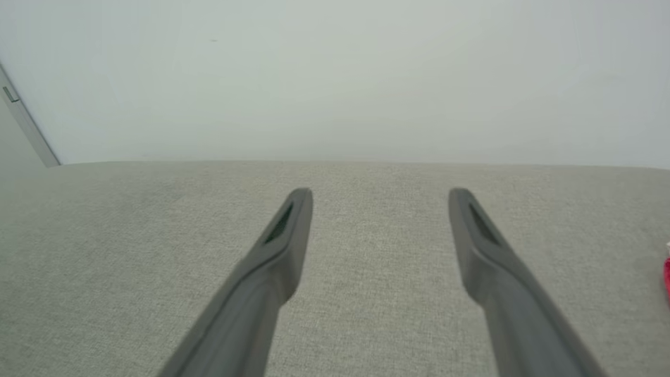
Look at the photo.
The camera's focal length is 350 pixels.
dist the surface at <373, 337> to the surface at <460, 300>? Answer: ~70 millimeters
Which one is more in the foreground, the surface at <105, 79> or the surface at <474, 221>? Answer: the surface at <474, 221>
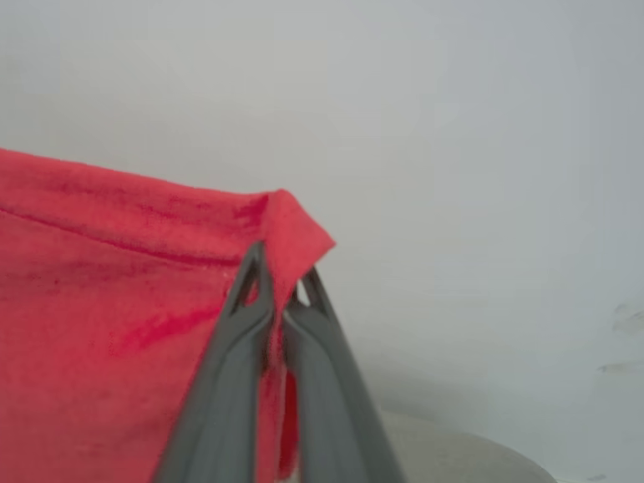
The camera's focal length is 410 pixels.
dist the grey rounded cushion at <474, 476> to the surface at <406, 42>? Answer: ~411 millimeters
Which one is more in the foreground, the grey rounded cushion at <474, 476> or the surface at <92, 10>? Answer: the surface at <92, 10>
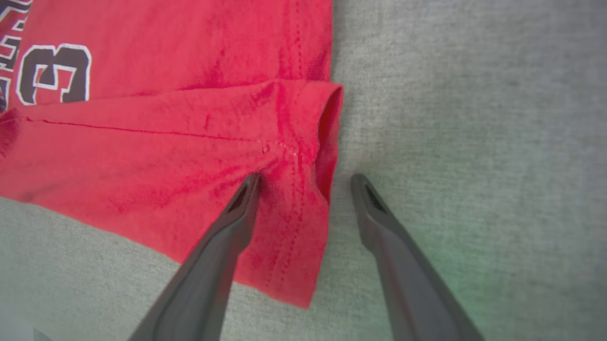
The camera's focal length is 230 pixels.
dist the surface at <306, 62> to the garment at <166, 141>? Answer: ~80 millimeters
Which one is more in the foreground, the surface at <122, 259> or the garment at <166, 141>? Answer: the garment at <166, 141>
